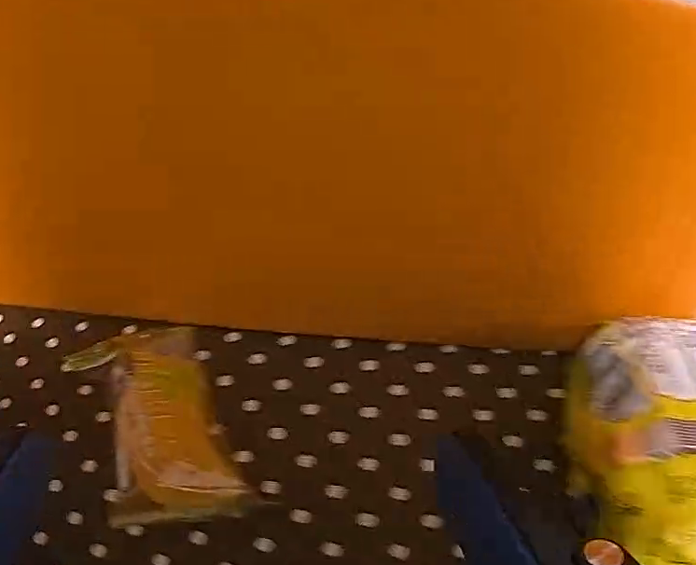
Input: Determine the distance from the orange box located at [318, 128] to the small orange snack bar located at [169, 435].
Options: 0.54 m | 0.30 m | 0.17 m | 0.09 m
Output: 0.09 m
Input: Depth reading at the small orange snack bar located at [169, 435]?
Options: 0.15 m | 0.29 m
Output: 0.15 m
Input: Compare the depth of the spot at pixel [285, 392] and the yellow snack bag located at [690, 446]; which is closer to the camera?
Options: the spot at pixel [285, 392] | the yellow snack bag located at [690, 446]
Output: the yellow snack bag located at [690, 446]
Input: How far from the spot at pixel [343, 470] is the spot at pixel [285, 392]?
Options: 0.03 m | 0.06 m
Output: 0.03 m
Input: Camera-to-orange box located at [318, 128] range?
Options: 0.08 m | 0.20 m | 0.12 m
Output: 0.12 m
